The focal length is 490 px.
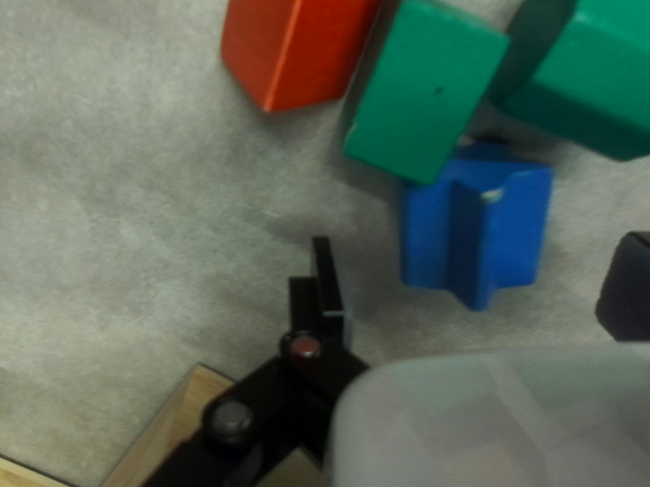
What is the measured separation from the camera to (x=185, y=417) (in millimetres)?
205

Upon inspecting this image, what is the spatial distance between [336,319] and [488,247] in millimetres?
54

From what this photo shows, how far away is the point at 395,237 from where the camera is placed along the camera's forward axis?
186 mm

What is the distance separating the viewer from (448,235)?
152 millimetres

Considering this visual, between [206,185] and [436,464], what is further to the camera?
[206,185]

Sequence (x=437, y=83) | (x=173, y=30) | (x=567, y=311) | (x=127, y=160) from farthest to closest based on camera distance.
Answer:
(x=567, y=311), (x=127, y=160), (x=173, y=30), (x=437, y=83)

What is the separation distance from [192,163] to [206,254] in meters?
0.040

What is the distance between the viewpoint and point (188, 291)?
20.9 cm

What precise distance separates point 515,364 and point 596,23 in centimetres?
8.0

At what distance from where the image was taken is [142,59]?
0.157m

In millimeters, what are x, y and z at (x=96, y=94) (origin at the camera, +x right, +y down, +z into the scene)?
(-80, -52, 165)

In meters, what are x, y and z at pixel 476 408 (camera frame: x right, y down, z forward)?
(0.023, 0.025, 0.074)

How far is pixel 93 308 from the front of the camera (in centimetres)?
21.9

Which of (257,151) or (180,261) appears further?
(180,261)

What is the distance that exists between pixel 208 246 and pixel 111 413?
0.438ft

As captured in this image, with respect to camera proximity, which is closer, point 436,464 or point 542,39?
point 436,464

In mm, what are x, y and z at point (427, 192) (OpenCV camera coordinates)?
(30, -15, 144)

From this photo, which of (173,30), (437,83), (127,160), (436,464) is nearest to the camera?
(436,464)

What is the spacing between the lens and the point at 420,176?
134mm

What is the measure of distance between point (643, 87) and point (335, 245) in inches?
4.21

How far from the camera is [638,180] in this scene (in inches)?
6.62

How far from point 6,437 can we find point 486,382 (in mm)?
314

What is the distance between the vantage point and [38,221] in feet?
0.640
